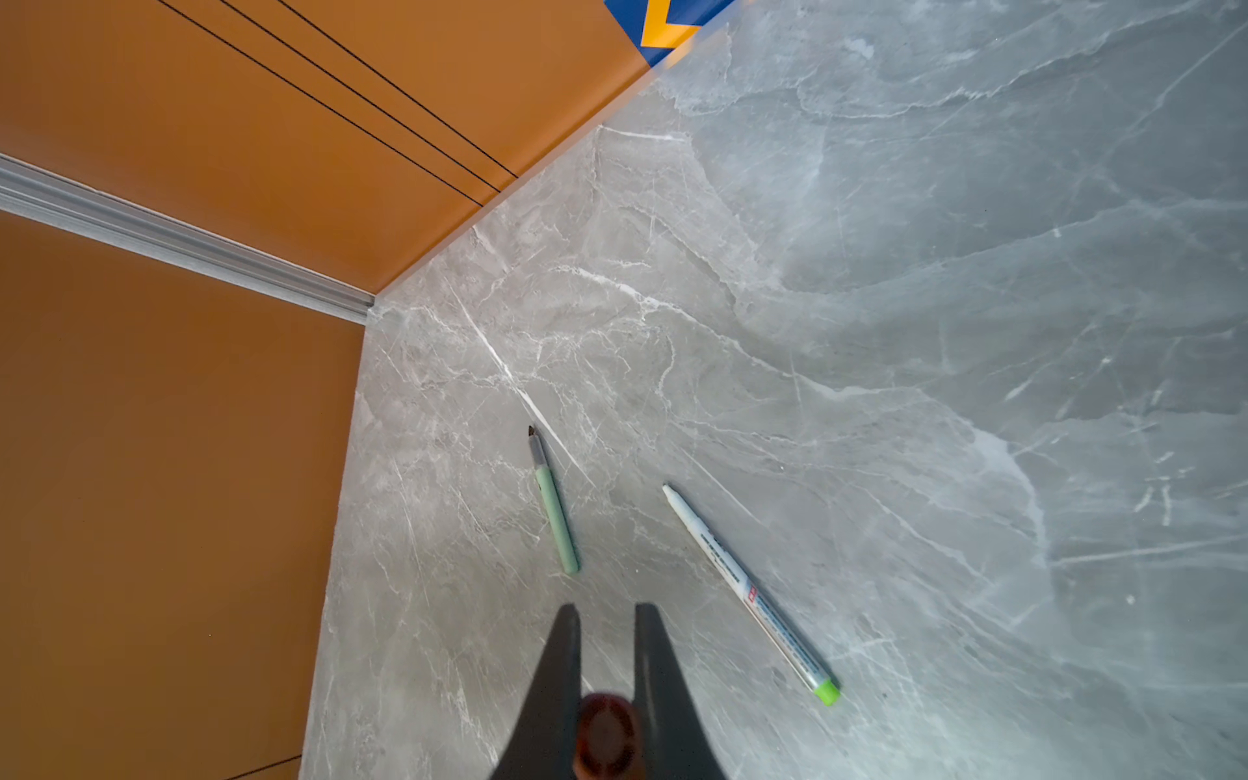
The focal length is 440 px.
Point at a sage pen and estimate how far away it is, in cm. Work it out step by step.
Location: (561, 534)
Opposite edges: (528, 427), (573, 574)
Span in the image = √((573 - 528)² + (574 - 427)²) = 154 px
Real span ≈ 12.3 cm
Distance = focal length × real span / span in the image = 440 × 12.3 / 154 = 35.1 cm
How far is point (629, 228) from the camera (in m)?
0.367
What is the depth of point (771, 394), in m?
0.258
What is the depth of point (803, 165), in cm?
27.7
